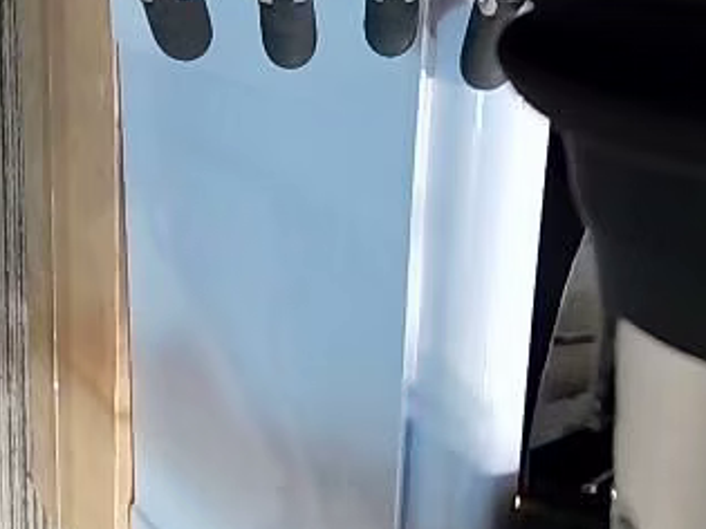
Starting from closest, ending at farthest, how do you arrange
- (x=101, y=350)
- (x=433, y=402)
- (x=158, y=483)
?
(x=433, y=402) < (x=158, y=483) < (x=101, y=350)

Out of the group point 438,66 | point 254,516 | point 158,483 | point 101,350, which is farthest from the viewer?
point 101,350

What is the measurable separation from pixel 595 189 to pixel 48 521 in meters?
0.802

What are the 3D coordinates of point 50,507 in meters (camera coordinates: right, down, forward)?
(-0.285, 0.227, 0.674)

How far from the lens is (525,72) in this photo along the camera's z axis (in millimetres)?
70

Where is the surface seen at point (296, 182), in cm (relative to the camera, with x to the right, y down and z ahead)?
(-2.2, -3.3, 27.6)

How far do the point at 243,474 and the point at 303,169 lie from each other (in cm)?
17.2

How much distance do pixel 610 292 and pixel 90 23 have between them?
1.642 feet

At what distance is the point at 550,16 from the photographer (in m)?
0.065

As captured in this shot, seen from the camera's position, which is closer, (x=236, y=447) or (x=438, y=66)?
(x=438, y=66)

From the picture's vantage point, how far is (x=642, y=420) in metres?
0.081

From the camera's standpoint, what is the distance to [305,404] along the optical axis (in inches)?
11.50

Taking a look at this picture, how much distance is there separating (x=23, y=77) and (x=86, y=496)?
0.367m

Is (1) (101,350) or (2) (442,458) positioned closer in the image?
(2) (442,458)

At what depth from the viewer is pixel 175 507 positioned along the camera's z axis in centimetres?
46.4

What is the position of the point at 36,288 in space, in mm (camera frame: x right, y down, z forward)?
(-290, 21, 639)

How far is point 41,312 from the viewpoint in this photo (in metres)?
0.634

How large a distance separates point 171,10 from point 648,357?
12.2cm

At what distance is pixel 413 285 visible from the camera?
20.5 cm

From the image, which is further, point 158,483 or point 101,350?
point 101,350

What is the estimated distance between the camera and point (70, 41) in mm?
519

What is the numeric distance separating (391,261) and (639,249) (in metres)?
0.160

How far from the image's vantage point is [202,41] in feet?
0.538
